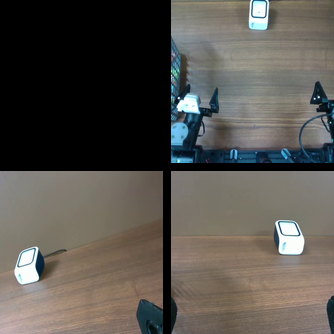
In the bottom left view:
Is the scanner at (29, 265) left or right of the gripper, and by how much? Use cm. Left: 13.1 centimeters.
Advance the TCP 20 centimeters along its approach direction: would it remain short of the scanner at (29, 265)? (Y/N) Y.
